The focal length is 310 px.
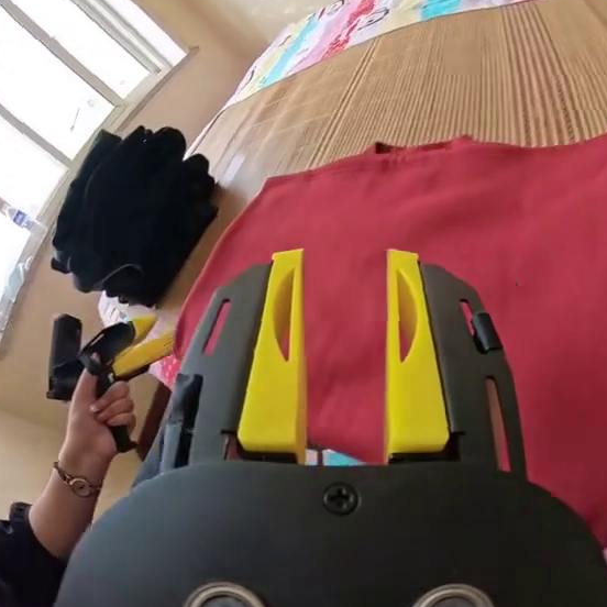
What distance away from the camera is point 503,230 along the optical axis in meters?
0.240

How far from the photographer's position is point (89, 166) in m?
0.494

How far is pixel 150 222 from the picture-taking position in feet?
1.922

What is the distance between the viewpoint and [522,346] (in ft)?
0.644

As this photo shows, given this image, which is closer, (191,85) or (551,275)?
(551,275)

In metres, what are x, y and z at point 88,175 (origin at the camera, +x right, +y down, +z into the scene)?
(-0.435, -0.233, 0.495)

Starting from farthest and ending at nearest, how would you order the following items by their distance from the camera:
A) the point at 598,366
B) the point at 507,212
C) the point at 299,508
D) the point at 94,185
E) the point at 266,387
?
the point at 94,185 → the point at 507,212 → the point at 598,366 → the point at 266,387 → the point at 299,508

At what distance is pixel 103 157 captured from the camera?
50.6cm

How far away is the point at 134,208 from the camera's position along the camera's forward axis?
1.861ft

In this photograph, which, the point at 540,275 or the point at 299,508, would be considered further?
the point at 540,275

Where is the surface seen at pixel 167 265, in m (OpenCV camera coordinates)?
(-0.299, -0.076, 0.639)

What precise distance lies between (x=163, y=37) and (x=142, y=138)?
156.9 cm

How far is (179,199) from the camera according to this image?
63.4 cm

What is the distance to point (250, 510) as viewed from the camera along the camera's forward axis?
4.9cm

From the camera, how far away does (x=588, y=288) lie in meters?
0.174

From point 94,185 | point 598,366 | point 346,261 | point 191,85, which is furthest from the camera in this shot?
point 191,85

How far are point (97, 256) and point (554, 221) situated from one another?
28.72 inches

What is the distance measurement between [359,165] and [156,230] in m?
0.439

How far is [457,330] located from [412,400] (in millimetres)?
27

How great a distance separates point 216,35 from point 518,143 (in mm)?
2144

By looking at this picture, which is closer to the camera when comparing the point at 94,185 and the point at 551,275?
the point at 551,275

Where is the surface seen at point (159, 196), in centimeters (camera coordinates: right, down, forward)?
(-31.3, -21.8, 59.6)
